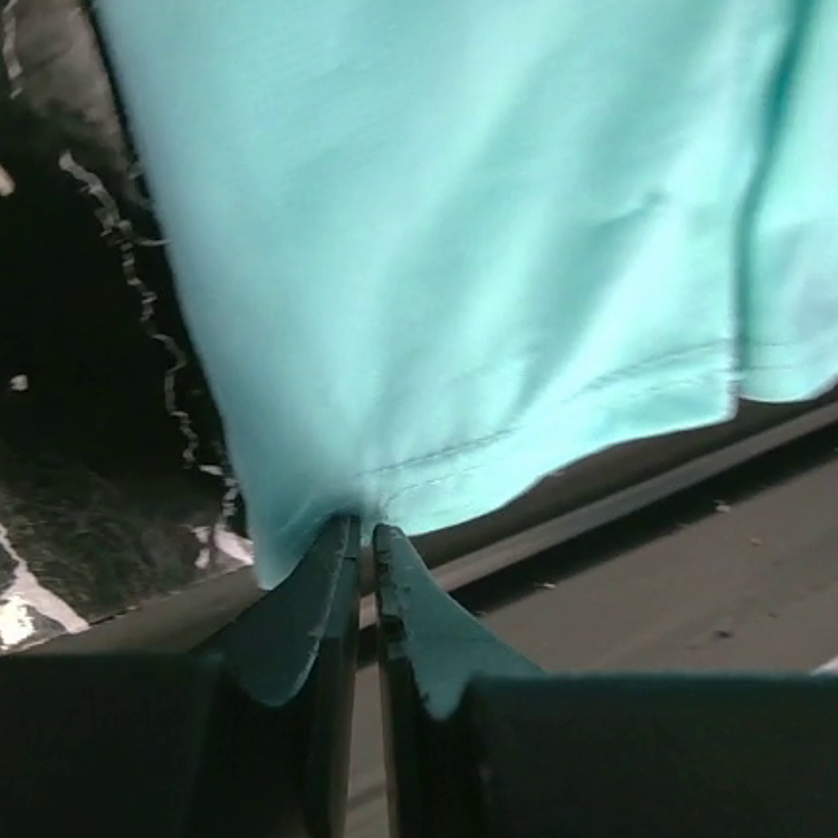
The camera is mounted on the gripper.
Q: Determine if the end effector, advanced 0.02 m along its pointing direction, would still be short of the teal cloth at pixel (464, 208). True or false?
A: true
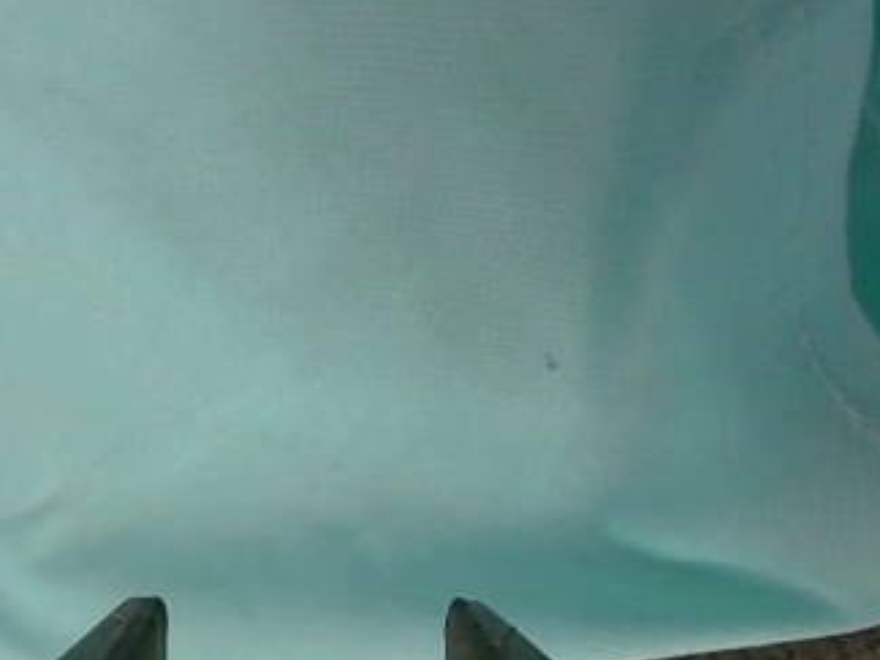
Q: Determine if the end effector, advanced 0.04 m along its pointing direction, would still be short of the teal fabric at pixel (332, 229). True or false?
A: true
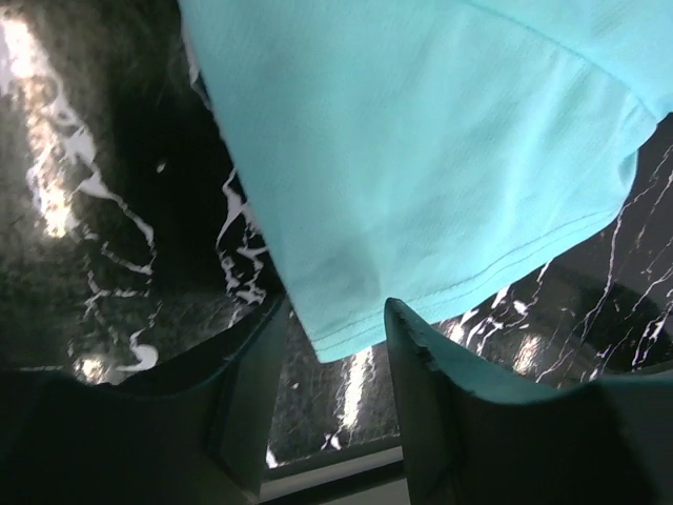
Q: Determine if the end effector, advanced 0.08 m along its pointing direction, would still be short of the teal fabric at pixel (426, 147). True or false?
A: false
